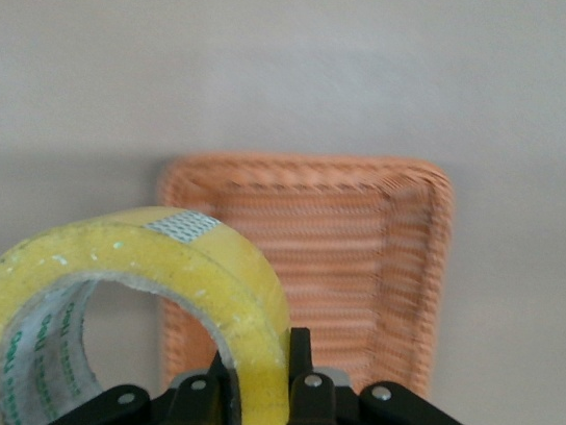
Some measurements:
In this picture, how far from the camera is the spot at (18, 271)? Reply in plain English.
Somewhere near 4.6 inches.
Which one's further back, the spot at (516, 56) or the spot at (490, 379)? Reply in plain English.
The spot at (490, 379), I'd say.
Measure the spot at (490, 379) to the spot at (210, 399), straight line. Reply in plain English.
17.6 inches or so.
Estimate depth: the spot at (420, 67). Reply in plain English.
About 14.5 inches from the camera.
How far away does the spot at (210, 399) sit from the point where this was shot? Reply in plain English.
Roughly 4.4 inches.
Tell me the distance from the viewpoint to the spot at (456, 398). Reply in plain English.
Somewhere near 17.9 inches.
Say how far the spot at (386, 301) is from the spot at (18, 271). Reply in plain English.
That's roughly 13.5 inches.
